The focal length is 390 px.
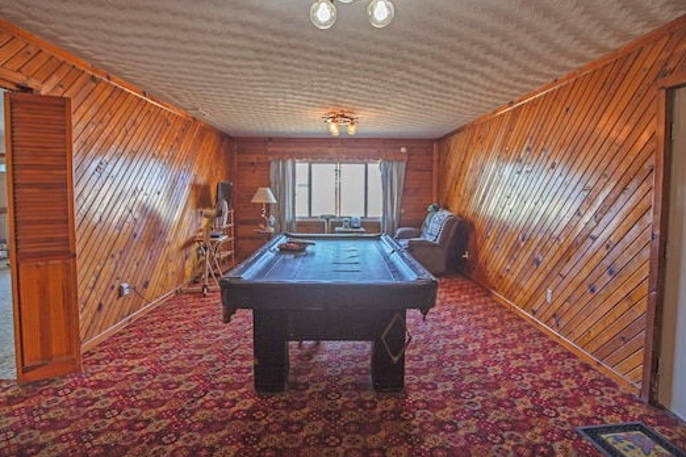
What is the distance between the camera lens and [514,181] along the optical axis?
4484mm

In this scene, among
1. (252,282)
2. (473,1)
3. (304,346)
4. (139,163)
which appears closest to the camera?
(473,1)

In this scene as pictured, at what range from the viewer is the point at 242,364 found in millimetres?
3190

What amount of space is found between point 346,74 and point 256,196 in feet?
12.3

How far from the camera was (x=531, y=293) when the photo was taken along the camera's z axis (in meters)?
4.09

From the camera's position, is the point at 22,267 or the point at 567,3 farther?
the point at 22,267

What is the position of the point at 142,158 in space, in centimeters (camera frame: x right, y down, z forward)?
(-222, -79, 429)

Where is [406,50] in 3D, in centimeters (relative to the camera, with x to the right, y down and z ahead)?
(47, -130, 277)

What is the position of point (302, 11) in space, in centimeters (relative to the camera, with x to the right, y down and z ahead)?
(-23, -124, 216)

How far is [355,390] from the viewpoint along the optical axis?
2.78 metres

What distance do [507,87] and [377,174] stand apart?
4337 mm

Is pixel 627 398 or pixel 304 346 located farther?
pixel 304 346

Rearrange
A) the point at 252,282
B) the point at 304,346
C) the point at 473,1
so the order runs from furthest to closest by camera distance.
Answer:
the point at 304,346
the point at 252,282
the point at 473,1

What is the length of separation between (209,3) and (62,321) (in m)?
2.52

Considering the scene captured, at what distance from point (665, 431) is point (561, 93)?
2.79m

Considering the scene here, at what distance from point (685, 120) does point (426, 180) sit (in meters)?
5.48

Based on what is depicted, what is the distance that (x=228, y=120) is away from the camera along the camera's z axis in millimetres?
5571

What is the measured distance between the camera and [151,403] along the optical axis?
2.63m

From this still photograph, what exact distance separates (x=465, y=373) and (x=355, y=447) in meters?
1.22

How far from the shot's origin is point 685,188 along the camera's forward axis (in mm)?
2296

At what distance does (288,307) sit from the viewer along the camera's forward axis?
2.49 m

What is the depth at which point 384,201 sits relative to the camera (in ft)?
25.3

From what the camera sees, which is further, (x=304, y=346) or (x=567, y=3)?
(x=304, y=346)
